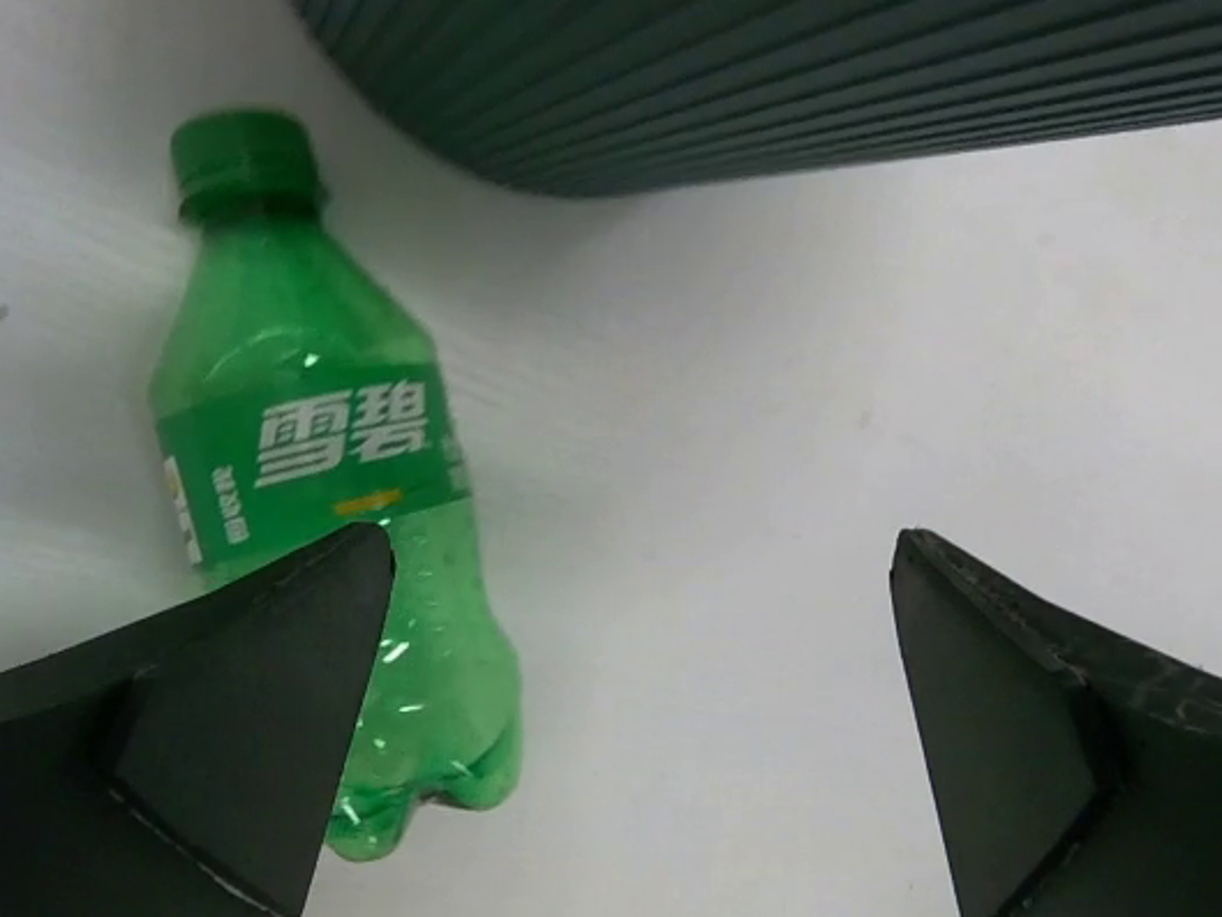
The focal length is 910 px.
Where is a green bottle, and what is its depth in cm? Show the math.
Position in the image: (299, 389)
Opposite edges: (179, 516), (456, 443)
Apparent size = sqrt((456 - 179)^2 + (516 - 443)^2) = 286 px
Real size: about 5.6 cm
Distance = focal length * real size / apparent size = 910 * 5.6 / 286 = 17.8 cm
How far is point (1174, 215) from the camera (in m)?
0.419
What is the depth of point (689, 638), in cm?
29.7
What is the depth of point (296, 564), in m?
0.122
